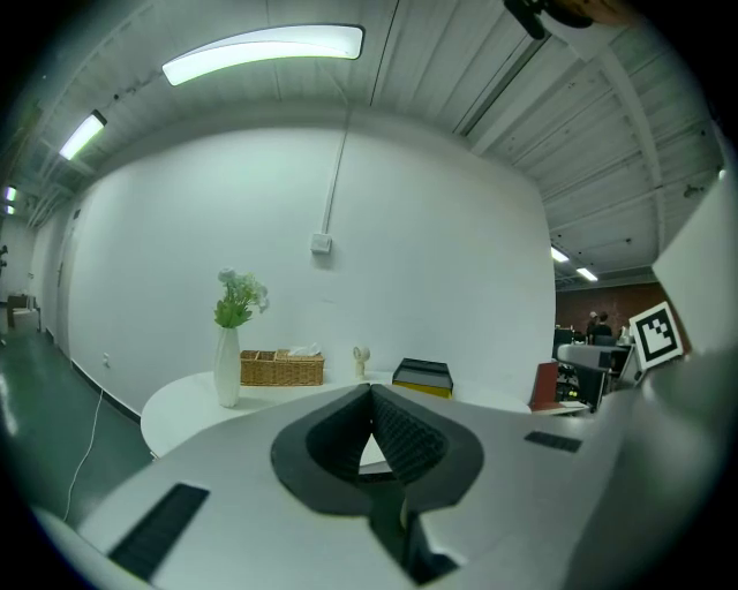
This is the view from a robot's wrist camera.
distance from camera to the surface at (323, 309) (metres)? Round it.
Roughly 0.80m.
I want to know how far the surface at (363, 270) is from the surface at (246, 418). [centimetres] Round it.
Around 81cm, point to point.
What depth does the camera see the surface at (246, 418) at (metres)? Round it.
0.06m from the camera.
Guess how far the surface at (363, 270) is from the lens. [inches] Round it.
33in from the camera.
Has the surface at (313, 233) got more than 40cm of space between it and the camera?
yes
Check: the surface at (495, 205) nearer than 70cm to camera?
no
